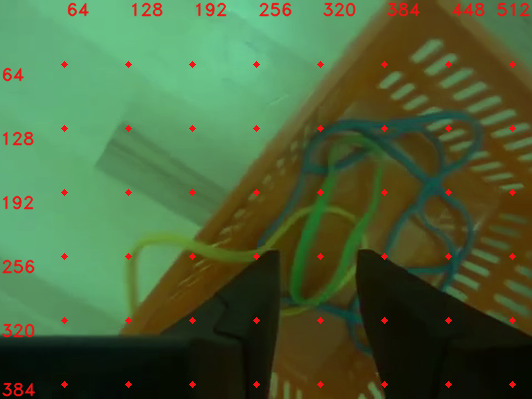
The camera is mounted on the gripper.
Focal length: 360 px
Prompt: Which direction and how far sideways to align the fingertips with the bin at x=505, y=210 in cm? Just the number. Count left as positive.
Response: -9.0

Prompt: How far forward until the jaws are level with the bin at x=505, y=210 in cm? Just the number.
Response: 5.7

